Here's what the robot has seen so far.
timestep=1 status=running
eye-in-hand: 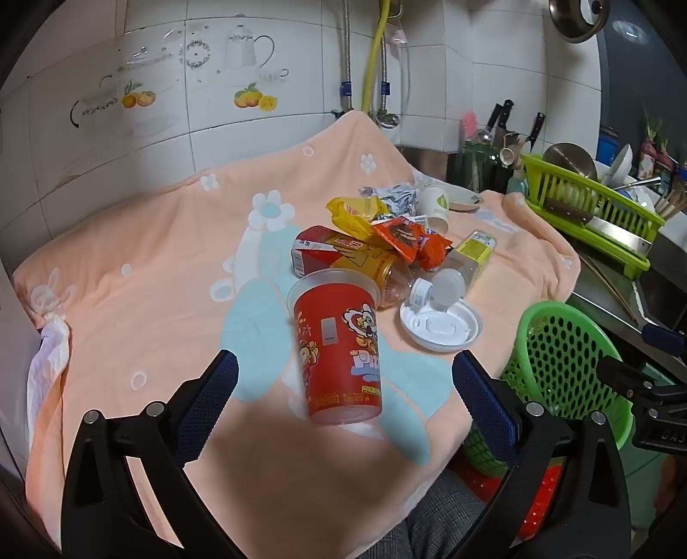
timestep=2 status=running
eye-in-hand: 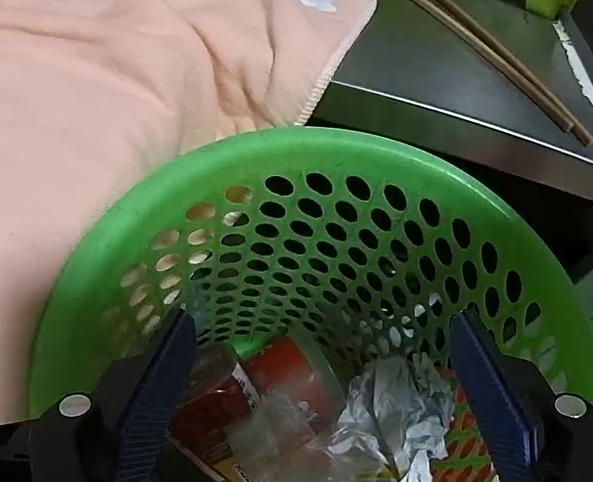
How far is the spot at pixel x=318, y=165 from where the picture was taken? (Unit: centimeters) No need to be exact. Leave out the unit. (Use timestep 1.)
55

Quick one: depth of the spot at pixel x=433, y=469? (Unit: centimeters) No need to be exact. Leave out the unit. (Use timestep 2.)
28

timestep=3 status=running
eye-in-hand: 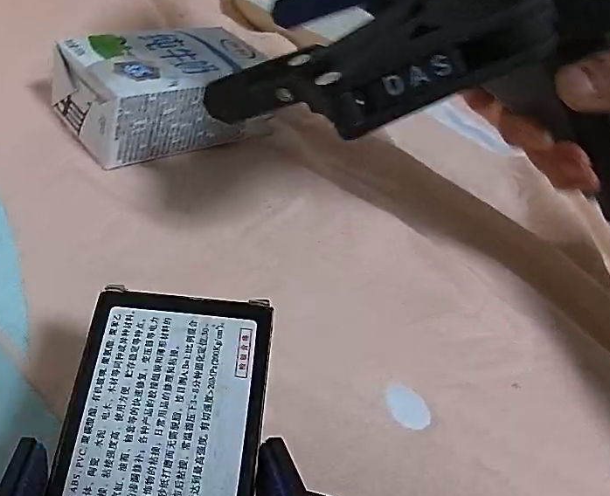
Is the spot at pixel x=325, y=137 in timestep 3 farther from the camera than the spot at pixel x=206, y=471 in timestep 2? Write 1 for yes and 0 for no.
1

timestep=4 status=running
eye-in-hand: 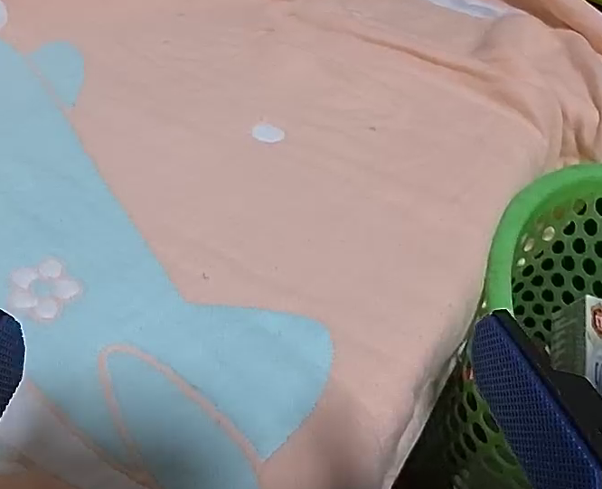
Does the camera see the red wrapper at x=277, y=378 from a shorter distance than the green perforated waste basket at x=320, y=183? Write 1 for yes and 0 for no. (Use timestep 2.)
0

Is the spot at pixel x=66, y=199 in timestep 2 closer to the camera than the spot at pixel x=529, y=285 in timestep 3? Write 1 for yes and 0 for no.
1

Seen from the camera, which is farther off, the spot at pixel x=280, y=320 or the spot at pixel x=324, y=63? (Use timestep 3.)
spot at pixel x=280, y=320

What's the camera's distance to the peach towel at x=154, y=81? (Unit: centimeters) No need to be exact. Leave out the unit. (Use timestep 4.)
39

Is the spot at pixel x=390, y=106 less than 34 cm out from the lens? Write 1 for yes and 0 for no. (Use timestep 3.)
1

